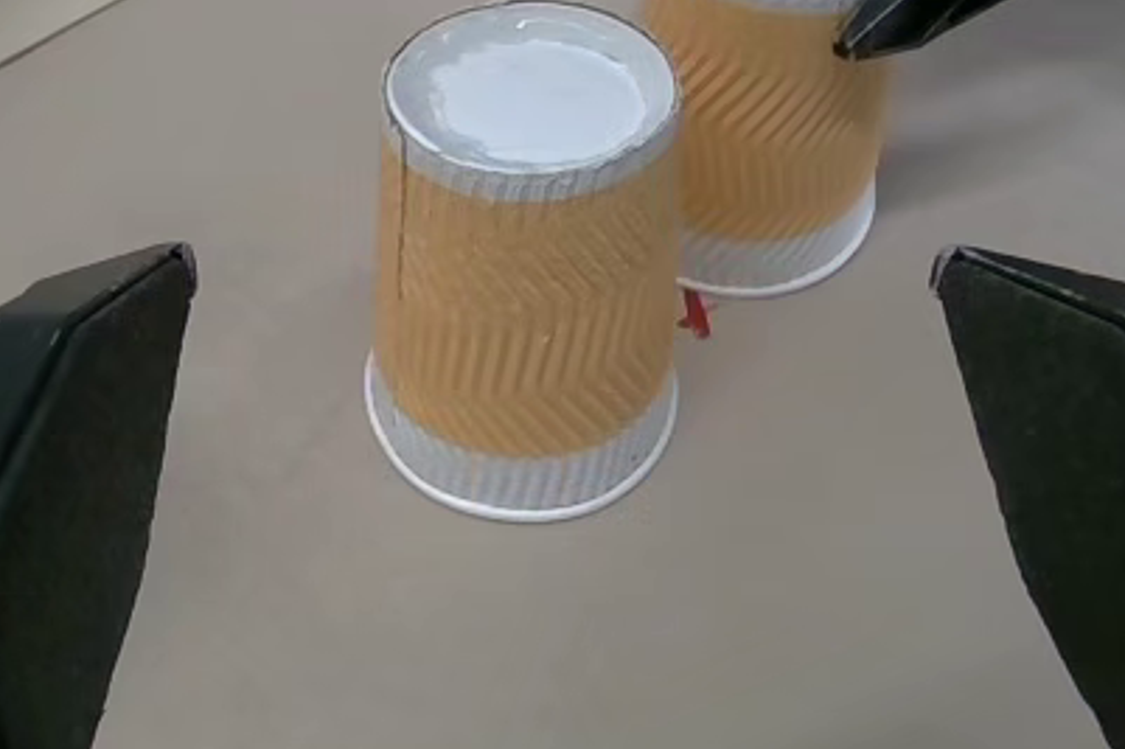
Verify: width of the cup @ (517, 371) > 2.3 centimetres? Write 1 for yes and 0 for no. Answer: 1
